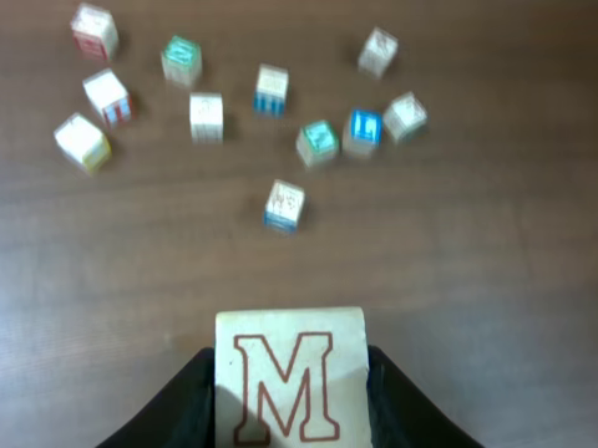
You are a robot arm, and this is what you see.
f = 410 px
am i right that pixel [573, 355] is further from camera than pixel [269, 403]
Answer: yep
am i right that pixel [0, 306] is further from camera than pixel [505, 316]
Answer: nope
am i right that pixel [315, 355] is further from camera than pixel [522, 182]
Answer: nope
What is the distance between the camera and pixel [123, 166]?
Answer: That's 381 mm.
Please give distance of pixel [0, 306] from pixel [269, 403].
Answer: I'd say 344 mm.
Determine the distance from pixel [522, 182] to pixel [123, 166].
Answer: That's roughly 428 mm.
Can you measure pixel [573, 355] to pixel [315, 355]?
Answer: Estimated: 436 mm.
